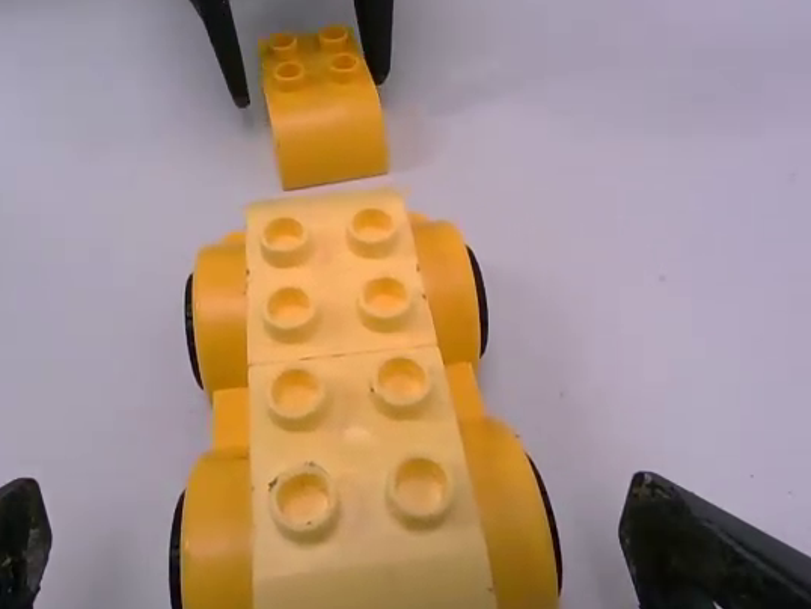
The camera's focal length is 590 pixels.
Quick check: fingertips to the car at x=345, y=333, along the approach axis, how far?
16 millimeters
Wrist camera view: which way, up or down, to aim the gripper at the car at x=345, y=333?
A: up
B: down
A
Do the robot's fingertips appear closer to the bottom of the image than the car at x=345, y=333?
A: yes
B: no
A
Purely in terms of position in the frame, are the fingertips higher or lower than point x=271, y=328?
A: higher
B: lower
B
